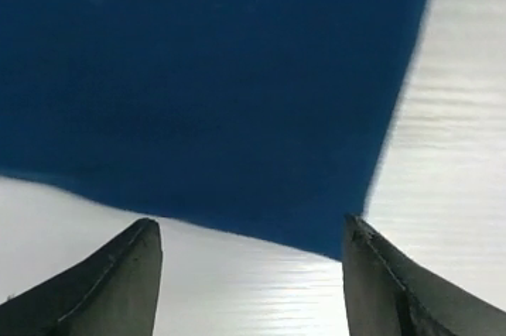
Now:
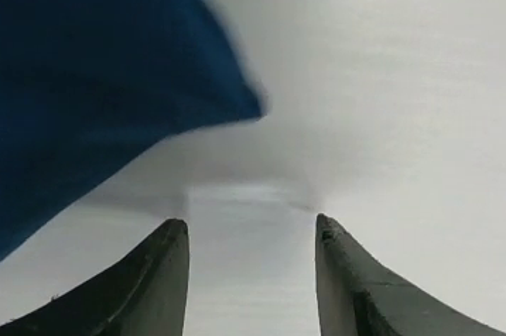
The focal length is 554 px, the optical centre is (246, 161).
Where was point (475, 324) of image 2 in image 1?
on the gripper
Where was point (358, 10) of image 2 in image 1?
out of view
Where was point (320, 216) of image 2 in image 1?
on the gripper
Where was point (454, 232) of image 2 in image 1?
out of view
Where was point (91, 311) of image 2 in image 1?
on the gripper
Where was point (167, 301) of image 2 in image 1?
on the gripper
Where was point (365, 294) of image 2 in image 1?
on the gripper
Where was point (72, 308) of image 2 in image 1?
on the gripper
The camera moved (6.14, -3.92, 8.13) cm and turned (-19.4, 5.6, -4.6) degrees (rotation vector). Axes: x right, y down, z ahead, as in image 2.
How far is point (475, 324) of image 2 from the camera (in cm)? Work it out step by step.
Match in image 1: it moves with the camera, so can't triangulate
Estimated depth ~ 8.0 cm
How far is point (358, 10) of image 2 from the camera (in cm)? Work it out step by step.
Match in image 1: out of view, so can't triangulate
Estimated depth ~ 12.9 cm
